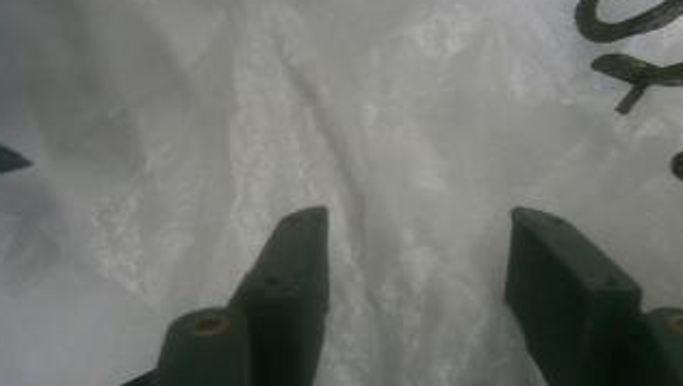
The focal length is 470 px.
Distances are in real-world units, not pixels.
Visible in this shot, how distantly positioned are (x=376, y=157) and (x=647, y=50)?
0.09m

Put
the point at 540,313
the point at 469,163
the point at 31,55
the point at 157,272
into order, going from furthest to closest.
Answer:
1. the point at 31,55
2. the point at 469,163
3. the point at 157,272
4. the point at 540,313

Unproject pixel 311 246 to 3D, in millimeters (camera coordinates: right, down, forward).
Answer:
(-5, 9, 81)

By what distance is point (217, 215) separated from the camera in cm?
11.2

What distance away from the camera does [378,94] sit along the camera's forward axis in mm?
141

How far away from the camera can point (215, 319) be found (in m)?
0.07

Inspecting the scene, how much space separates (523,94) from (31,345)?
0.14m

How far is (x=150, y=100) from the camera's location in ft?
0.49

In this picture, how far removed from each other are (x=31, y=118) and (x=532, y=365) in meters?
0.15

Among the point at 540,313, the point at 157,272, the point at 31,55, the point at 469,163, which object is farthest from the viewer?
the point at 31,55

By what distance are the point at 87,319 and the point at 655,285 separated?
136 mm

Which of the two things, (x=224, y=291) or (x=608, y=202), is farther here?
(x=608, y=202)

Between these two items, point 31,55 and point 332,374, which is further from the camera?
point 31,55

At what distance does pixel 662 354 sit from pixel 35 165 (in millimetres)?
159

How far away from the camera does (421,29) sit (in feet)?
0.48

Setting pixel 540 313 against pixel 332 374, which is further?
pixel 332 374

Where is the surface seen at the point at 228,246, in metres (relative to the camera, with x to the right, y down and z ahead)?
(-0.024, 0.011, 0.103)

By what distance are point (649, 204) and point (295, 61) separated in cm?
11.0

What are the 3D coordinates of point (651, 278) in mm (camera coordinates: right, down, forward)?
(72, 20, 103)

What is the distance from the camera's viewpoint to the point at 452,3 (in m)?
0.15

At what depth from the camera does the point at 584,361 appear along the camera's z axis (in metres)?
0.07

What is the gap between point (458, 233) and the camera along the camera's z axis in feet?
0.41

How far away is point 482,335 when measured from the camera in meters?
0.10
